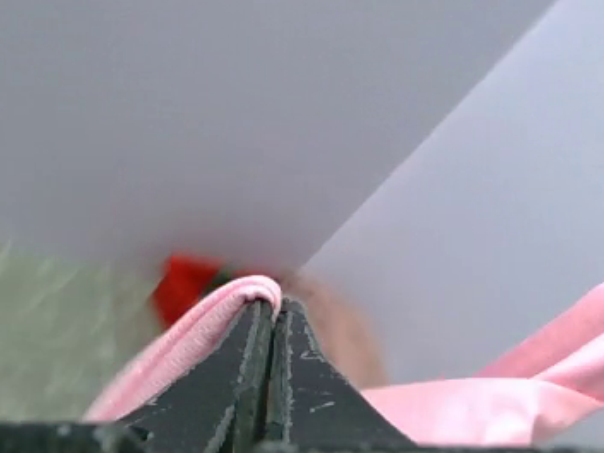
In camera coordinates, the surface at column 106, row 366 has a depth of 832 mm.
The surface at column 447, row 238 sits 1043 mm from the camera.
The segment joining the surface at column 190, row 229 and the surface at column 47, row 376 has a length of 331 mm.
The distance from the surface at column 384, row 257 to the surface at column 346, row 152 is 186 mm.
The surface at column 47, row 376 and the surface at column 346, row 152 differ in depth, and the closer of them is the surface at column 47, row 376.
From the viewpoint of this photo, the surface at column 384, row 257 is 1108 mm away.
